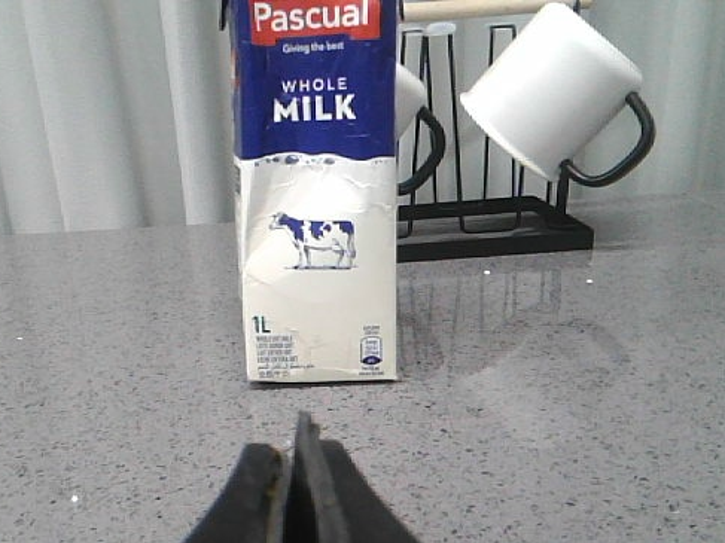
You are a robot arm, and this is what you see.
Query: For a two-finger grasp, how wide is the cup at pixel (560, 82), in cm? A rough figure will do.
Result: 12 cm
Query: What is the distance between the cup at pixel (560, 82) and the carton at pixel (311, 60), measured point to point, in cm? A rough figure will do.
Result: 24 cm
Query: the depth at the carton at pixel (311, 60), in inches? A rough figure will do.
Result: 12 in
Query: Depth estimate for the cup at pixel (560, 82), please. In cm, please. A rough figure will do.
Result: 48 cm
